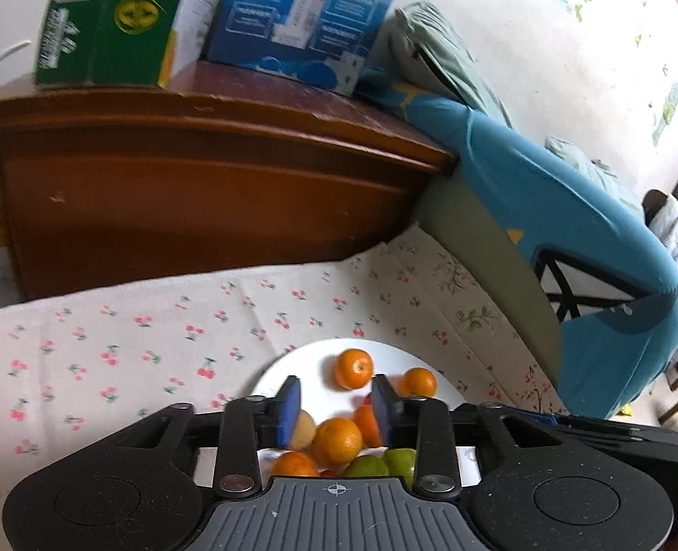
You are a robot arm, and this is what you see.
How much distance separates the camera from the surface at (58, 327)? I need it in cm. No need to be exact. 20 cm
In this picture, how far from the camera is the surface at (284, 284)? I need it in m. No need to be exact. 0.34 m
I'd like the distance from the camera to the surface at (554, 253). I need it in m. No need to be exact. 0.26 m
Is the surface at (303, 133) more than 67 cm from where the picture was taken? No
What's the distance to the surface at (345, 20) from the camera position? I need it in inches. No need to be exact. 15 in
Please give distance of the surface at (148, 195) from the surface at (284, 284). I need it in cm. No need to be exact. 16 cm
